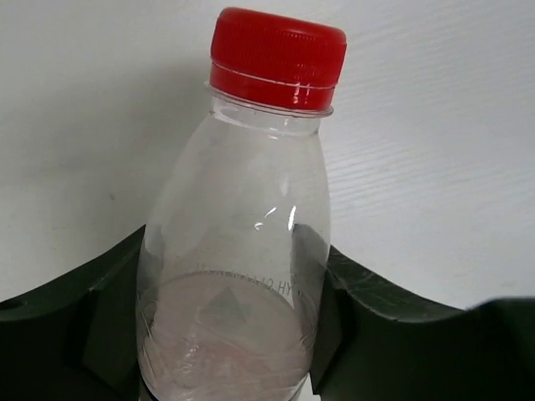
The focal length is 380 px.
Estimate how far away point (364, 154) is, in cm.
19.3
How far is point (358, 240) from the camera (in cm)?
21.4
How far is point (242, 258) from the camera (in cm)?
9.4
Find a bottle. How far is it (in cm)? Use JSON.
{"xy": [233, 260], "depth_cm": 9.4}
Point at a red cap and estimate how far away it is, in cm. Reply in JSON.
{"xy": [274, 60], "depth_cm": 8.5}
